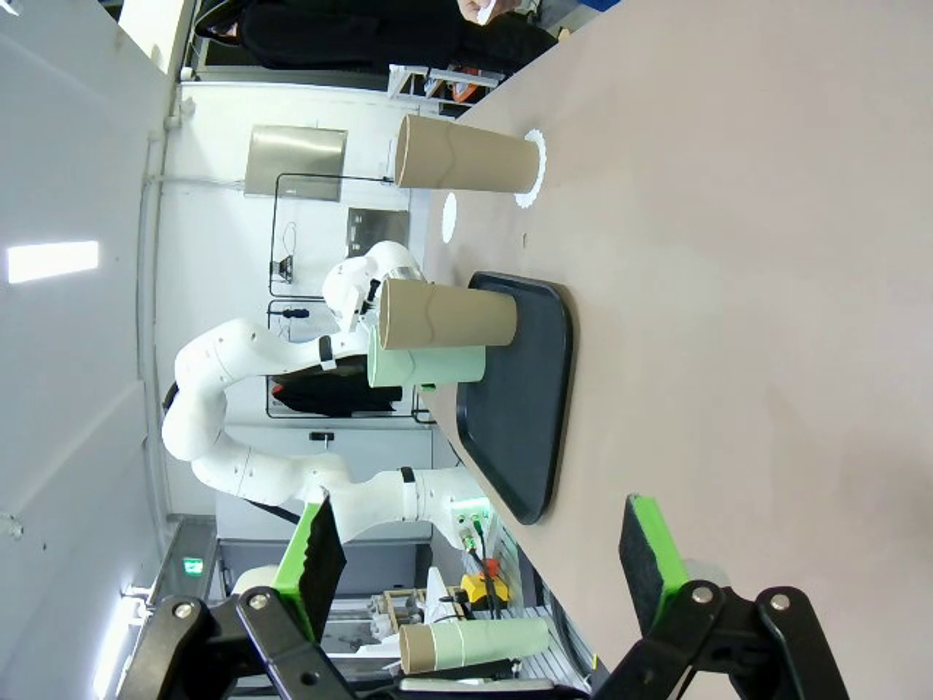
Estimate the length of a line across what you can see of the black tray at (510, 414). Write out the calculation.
Real size ≈ 26.3 cm
Edge pixels: (501, 495), (525, 279)
Size in pixels = √((525 − 501)² + (495 − 279)²) = 217 px
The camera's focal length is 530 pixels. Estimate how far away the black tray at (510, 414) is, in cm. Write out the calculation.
Distance from the camera = focal length × real size / size in pixels = 530 × 26.3 / 217 = 64.2 cm
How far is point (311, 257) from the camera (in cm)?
409.6
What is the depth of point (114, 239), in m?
2.84
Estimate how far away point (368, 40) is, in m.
1.91
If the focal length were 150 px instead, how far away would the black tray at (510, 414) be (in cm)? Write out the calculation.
Distance from the camera = focal length × real size / size in pixels = 150 × 26.3 / 217 = 18.2 cm
